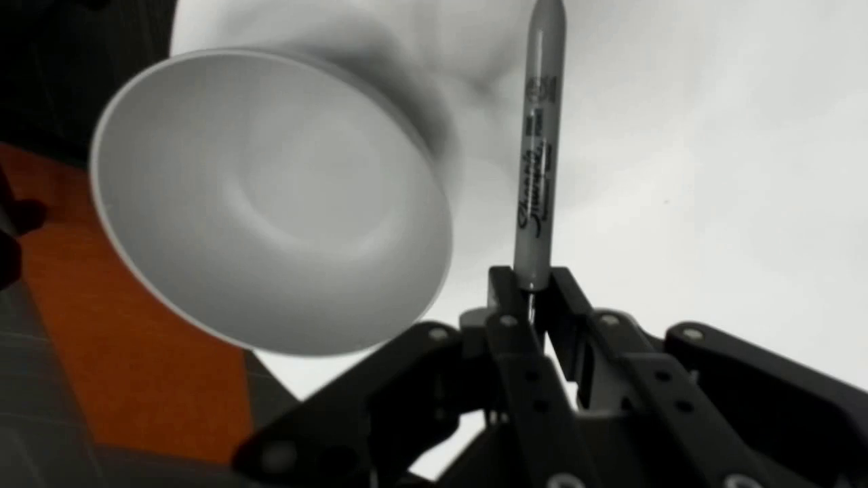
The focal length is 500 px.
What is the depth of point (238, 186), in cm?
29.5
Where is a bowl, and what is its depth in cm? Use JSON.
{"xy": [291, 203], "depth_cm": 30.3}
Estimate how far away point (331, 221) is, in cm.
30.7
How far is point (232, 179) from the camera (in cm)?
29.1
